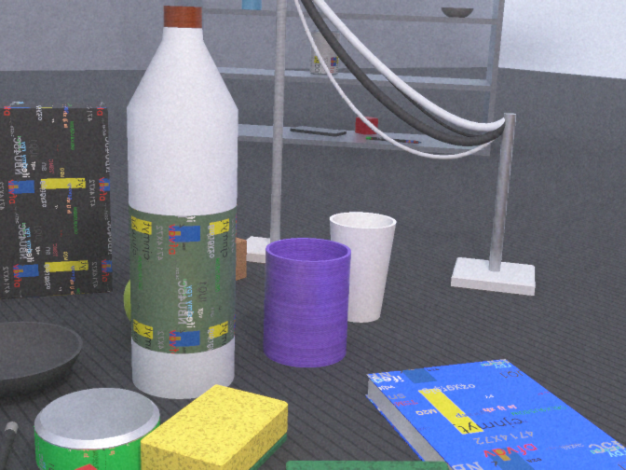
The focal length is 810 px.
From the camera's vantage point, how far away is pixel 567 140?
7.464ft

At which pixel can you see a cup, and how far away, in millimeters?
(365, 259), 824 millimeters

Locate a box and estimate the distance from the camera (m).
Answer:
(30, 198), 0.853 m

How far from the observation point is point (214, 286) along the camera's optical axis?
65.1 centimetres

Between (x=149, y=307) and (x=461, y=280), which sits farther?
(x=461, y=280)

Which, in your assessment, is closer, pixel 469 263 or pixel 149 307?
pixel 149 307

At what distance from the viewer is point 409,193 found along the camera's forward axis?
4.897 ft

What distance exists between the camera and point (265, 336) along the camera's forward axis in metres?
0.76

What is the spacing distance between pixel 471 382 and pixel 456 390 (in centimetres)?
2.1

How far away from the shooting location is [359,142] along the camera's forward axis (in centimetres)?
200.1

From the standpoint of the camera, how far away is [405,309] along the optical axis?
89.4 centimetres

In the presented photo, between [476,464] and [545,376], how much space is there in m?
0.22

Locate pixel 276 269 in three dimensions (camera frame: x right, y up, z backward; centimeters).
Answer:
(-3.3, -3.1, -72.2)

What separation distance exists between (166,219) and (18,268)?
321 mm

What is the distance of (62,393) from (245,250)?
0.35m

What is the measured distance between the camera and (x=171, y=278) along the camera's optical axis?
63.7 centimetres

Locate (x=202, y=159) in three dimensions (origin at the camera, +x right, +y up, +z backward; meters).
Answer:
(-0.084, 0.057, -0.618)

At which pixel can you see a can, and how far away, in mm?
[94,430], 539 mm

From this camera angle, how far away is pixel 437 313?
2.898 ft
